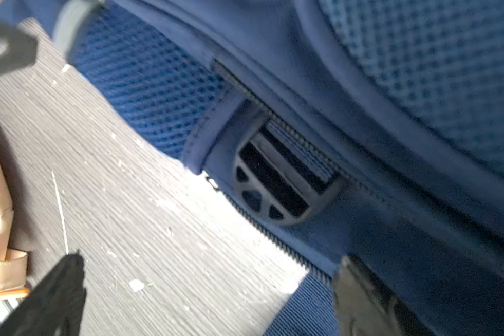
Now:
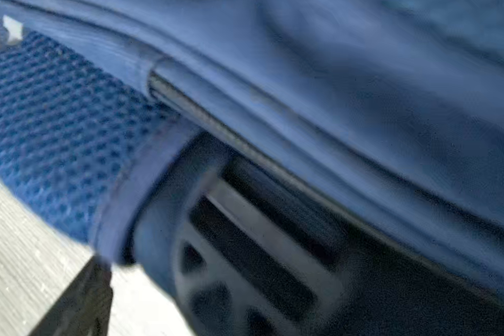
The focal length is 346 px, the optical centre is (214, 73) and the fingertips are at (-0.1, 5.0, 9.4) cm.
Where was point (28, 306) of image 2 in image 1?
[107, 177]
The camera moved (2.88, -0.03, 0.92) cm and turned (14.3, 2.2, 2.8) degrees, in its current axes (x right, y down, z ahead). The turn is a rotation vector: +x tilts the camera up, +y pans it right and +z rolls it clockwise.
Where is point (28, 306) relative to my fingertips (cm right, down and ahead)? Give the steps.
In image 1: (107, 177)
Lens distortion: small
With the camera's turn undone = (107, 177) rotated by (-14.3, -2.2, -2.8) degrees = (86, 290)
Disparity in x = 86 - 28 = 58 px
Pixels from centre = 86 - 214 = -128 px
Depth = (focal length × move right - pixels from centre × move ahead) / disparity = (346 × 2.88 - (-128) × 0.92) / 58 = (996.48 - (-117.76)) / 58 = 1114.24 / 58 = 19.2 cm
Right of the camera ≈ -10.3 cm
Down from the camera ≈ 12.2 cm
Offset = (right, down, depth) - fingertips = (-10.3, 12.2, 19.2) - (-0.1, 5.0, 9.4) = (-10.2, 7.2, 9.8) cm
Would closing now pinch that exact spot? no
